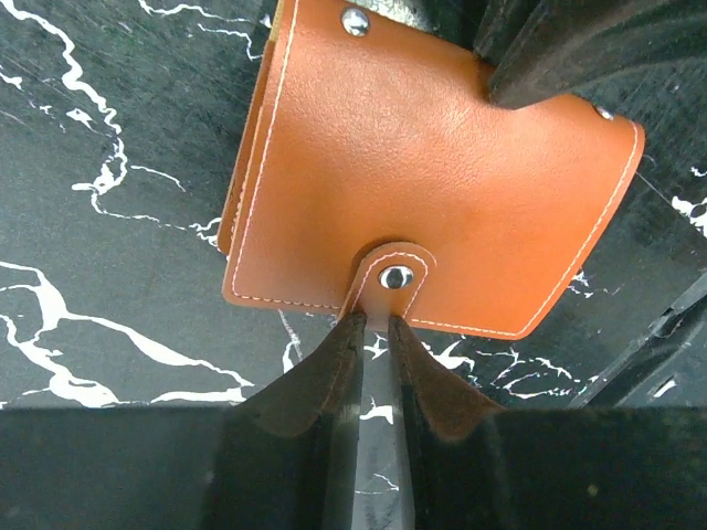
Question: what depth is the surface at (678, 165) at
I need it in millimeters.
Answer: around 153 mm

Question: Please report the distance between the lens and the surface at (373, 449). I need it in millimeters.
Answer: around 201 mm

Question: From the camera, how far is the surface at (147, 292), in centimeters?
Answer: around 14.1 cm

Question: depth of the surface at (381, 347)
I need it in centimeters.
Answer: around 17.0 cm

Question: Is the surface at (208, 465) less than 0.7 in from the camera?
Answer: no

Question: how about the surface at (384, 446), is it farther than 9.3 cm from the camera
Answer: yes

